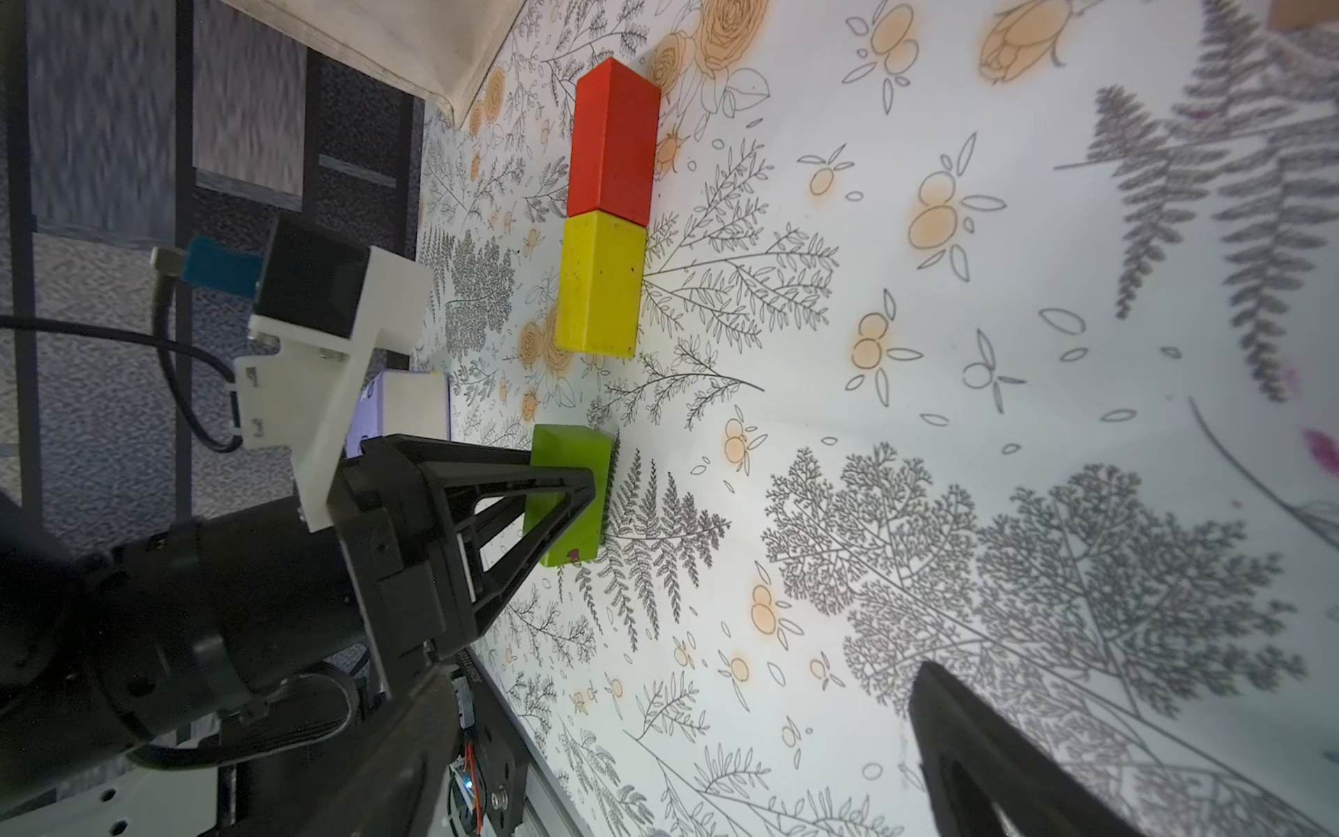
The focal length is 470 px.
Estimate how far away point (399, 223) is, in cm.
57.2
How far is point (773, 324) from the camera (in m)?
0.174
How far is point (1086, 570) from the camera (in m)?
0.109
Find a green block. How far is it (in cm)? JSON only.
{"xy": [560, 446], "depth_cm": 22.2}
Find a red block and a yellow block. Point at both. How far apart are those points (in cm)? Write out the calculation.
Red block: pixel (616, 97), depth ≈ 20.8 cm
Yellow block: pixel (602, 239), depth ≈ 21.3 cm
Difference in the image plane ≈ 5.7 cm
Depth difference = 21.3 - 20.8 = 0.5 cm
Total distance = sqrt(difference in the image plane^2 + depth difference^2) = sqrt(5.7^2 + 0.5^2) = 5.7 cm
